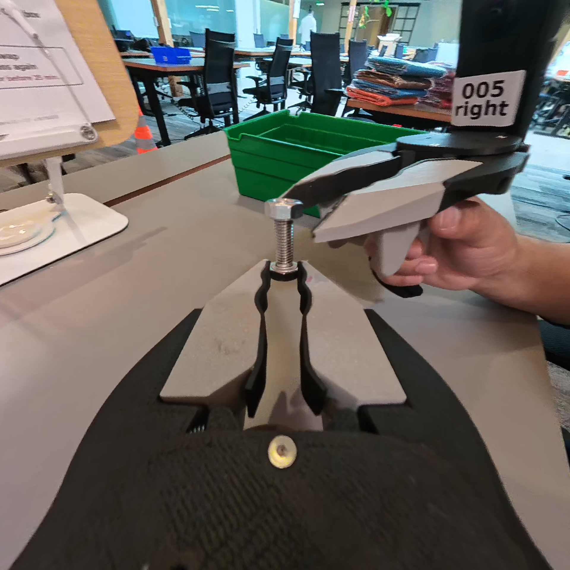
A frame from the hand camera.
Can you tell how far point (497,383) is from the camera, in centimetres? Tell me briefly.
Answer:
Roughly 20.8 cm from the viewpoint.
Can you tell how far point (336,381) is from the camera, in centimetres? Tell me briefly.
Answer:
Roughly 6.8 cm from the viewpoint.
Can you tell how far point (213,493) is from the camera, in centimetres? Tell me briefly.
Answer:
Roughly 4.4 cm from the viewpoint.
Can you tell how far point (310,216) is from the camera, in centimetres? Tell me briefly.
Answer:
Roughly 39.2 cm from the viewpoint.
